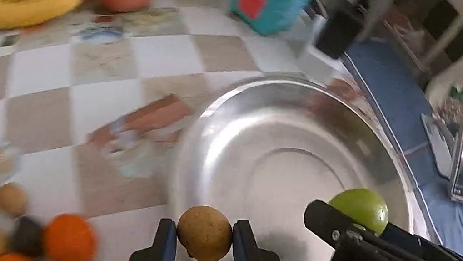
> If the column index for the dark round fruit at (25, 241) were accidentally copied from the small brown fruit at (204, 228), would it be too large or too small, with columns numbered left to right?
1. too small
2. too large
2
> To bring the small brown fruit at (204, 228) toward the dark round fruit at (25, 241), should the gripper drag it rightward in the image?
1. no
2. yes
1
